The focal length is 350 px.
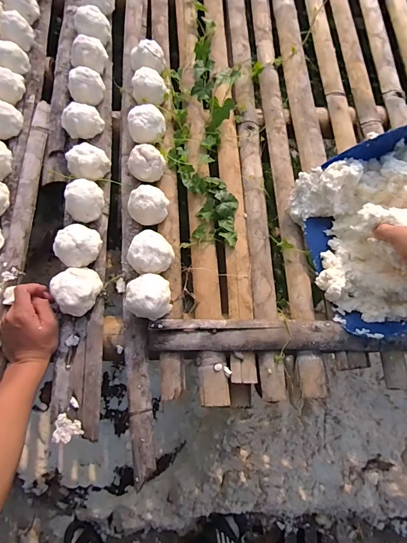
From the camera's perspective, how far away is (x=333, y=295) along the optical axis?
55.8cm

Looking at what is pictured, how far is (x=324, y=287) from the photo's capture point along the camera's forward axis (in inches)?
22.41

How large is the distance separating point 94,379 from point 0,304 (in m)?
0.203

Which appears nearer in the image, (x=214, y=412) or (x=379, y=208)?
(x=379, y=208)

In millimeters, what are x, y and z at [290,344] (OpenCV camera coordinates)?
(135, 112, 549)

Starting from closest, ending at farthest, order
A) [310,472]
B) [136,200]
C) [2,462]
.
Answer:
[2,462] < [136,200] < [310,472]

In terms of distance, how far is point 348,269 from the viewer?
57.6 cm

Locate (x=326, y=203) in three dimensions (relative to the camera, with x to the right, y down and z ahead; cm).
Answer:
(20.5, -11.4, 59.3)

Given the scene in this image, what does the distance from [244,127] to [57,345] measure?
530 millimetres

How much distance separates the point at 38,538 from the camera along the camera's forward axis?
1120 millimetres

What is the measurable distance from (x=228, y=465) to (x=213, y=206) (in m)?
0.837

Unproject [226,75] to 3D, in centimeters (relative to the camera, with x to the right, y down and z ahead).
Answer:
(4.5, -38.4, 69.6)

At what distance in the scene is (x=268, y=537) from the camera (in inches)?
44.36

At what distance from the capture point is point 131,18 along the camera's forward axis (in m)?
0.788

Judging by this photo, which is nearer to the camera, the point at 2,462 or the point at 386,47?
the point at 2,462

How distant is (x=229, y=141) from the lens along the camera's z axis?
0.690 metres

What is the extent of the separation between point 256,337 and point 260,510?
0.840 meters

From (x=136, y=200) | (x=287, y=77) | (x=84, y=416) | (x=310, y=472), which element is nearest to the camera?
(x=84, y=416)

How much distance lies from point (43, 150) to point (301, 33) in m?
0.612

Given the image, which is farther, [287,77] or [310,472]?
[310,472]

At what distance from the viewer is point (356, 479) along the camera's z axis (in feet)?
3.537

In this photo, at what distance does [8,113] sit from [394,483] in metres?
1.388

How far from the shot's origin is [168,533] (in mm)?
1138
